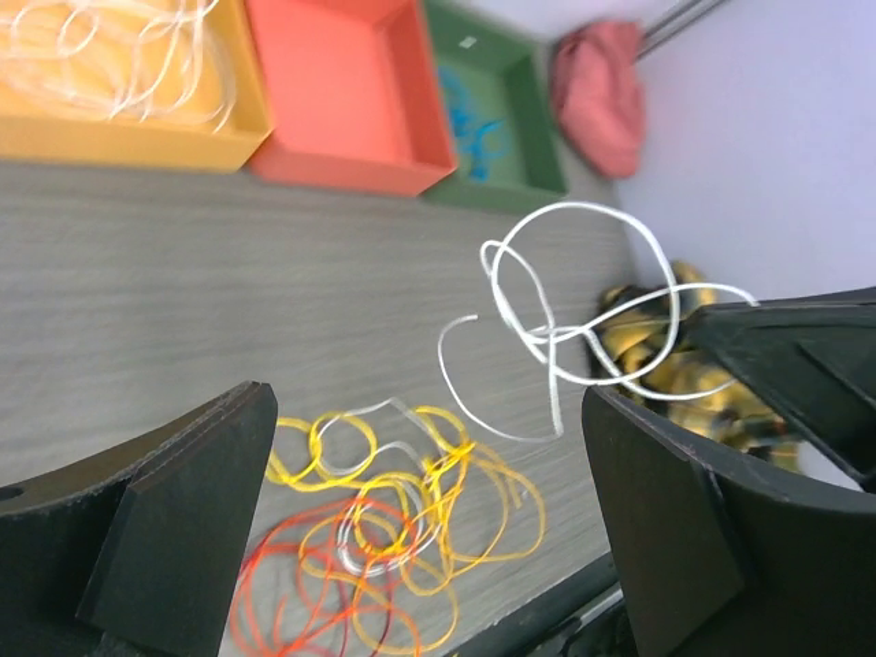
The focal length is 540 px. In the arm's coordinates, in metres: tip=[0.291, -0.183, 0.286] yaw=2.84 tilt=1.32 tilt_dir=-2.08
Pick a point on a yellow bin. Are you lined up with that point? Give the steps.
Yellow bin: at (34, 133)
Where the gripper would land if it went straight down: (169, 478)
Error right in the picture ≈ -0.114 m
Error up in the picture ≈ 0.182 m
Picture right, in the arm's axes = (cos(yaw), sin(yaw)) = (cos(2.84), sin(2.84)) = (-0.955, 0.297)
Picture up, in the arm's axes = (-sin(yaw), cos(yaw)) = (-0.297, -0.955)
Move = error right × picture right + error up × picture up = -0.114 × (-0.955, 0.297) + 0.182 × (-0.297, -0.955) = (0.055, -0.208) m
New position = tip + move = (0.291, -0.183) + (0.055, -0.208) = (0.346, -0.391) m
Length of the move = √(0.055² + (-0.208)²) = 0.215 m
Lined up (within 0.02 m)? 0.215 ≥ 0.02, so no
